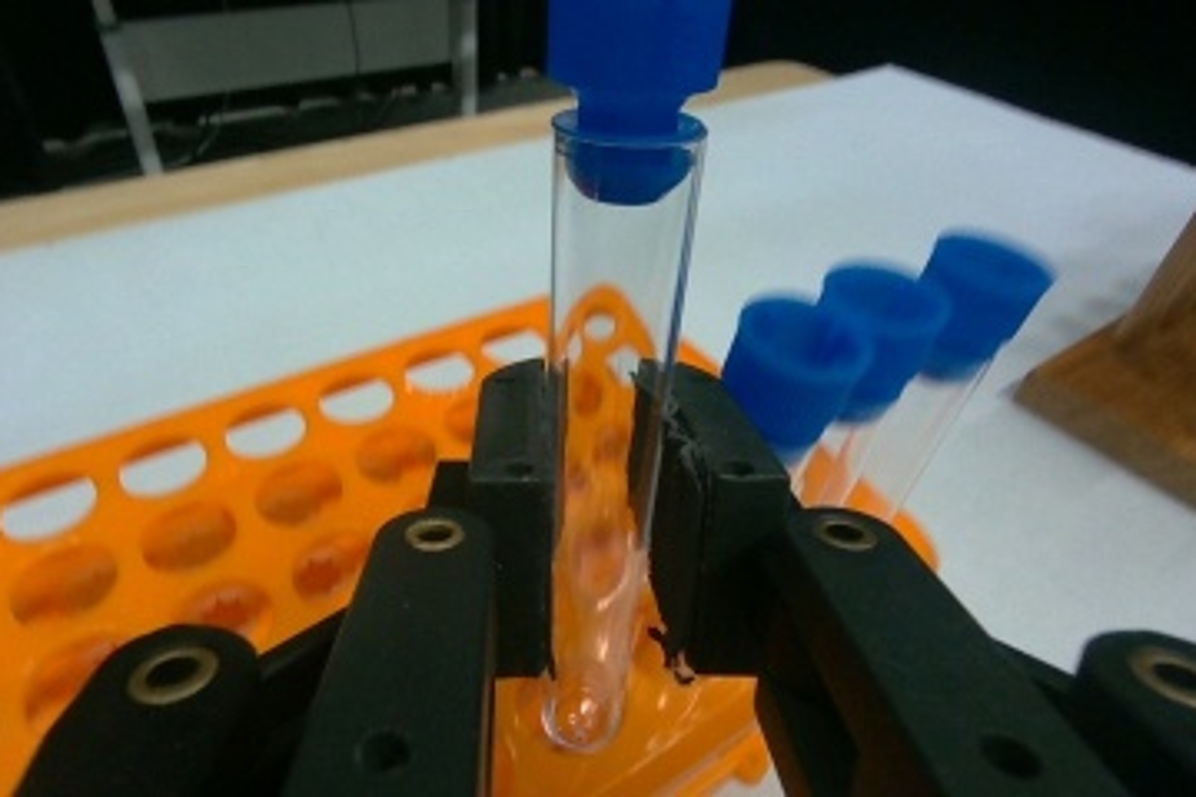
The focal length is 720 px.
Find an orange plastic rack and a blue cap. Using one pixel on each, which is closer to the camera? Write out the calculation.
Orange plastic rack: at (197, 519), depth ≈ 14.9 cm
Blue cap: at (898, 307), depth ≈ 9.5 cm
Comparison: 9.5 < 14.9
Closer to the camera: blue cap
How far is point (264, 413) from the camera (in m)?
0.171
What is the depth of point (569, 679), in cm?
9.0
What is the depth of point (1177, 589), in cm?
20.3
